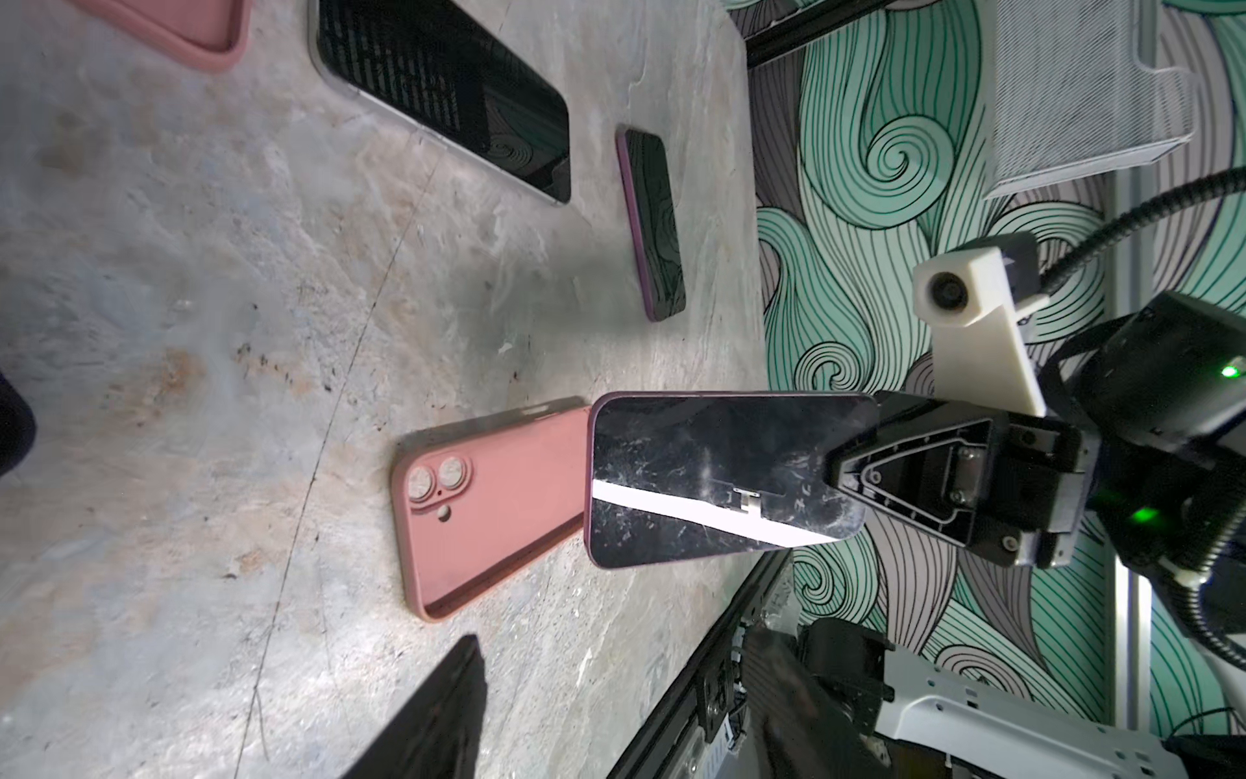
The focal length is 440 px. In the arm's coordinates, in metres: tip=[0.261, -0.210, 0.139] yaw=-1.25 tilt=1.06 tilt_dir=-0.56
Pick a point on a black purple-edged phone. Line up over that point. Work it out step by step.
Black purple-edged phone: pixel (707, 466)
Going straight down, the gripper lands at: (332, 568)
Gap right in the picture ~ 0.097 m
Gap up in the picture ~ 0.036 m
Picture right, in the arm's axes = (cos(yaw), sin(yaw)) = (cos(-1.25), sin(-1.25)) = (0.315, -0.949)
Picture up, in the arm's axes = (-sin(yaw), cos(yaw)) = (0.949, 0.315)
Move = gap right * picture right + gap up * picture up = 0.097 * (0.315, -0.949) + 0.036 * (0.949, 0.315) = (0.065, -0.081) m
Target = tip + move = (0.261, -0.210) + (0.065, -0.081) = (0.326, -0.291) m
Length of the move = sqrt(0.065**2 + (-0.081)**2) = 0.104 m
Lined up already (within 0.02 m)? 0.104 >= 0.02, so no
